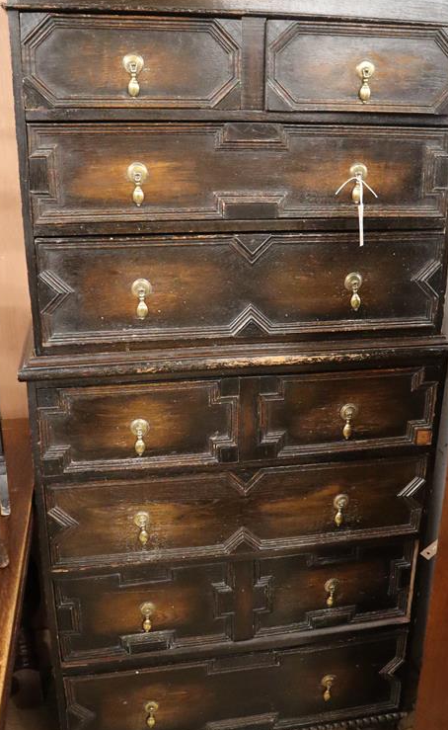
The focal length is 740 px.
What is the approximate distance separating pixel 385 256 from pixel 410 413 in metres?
0.39

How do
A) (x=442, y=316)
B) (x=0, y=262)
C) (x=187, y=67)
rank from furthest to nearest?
(x=0, y=262) → (x=442, y=316) → (x=187, y=67)

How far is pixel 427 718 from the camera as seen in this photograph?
1715 millimetres

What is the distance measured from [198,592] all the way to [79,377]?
627 millimetres

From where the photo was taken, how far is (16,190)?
2069 mm

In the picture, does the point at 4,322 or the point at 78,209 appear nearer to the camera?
the point at 78,209

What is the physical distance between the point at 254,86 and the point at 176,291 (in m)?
0.45

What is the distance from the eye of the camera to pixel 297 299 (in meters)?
1.65

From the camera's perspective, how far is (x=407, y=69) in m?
1.57

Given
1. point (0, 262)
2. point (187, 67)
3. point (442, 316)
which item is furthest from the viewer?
point (0, 262)

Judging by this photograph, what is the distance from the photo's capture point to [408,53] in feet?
5.11

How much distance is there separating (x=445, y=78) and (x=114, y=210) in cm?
76

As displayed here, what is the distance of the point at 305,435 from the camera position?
1.74 meters

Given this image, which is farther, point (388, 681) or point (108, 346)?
point (388, 681)

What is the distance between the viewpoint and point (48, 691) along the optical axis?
2.25 m

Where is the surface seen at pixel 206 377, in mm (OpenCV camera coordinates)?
(-38, 29, 1645)

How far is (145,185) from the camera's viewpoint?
153 centimetres

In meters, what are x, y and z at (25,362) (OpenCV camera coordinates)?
(-0.44, -0.01, 1.64)

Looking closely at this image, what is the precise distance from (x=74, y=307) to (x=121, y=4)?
0.60 metres

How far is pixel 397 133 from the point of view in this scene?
160cm

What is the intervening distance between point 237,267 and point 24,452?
90 centimetres

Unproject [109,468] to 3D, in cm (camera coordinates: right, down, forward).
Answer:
(-26, 23, 167)

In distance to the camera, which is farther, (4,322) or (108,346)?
(4,322)
